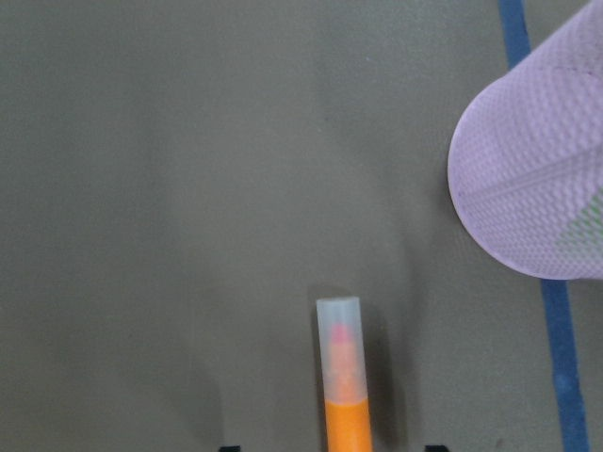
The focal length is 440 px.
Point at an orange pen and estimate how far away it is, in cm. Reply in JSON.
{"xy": [340, 329], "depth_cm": 15.9}
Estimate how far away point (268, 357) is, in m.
0.168
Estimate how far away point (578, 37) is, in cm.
9.8
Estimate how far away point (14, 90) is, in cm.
17.4
